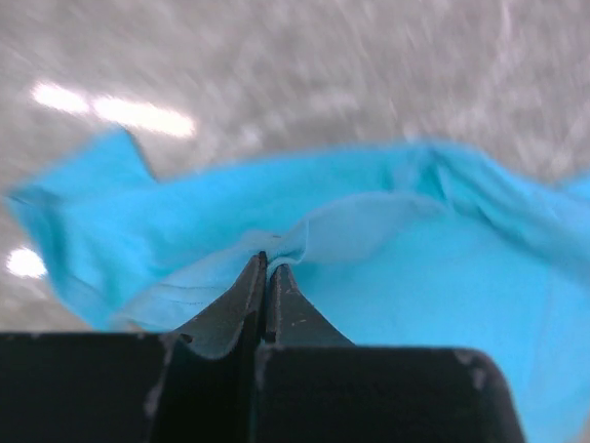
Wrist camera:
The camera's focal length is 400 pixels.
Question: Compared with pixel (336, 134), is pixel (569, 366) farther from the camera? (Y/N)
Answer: Y

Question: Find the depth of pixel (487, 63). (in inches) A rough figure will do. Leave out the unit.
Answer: 14

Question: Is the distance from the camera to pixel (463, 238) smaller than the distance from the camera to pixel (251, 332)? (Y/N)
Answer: N

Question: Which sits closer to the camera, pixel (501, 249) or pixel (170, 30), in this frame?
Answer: pixel (170, 30)

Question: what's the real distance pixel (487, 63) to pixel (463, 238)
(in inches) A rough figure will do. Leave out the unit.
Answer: 6

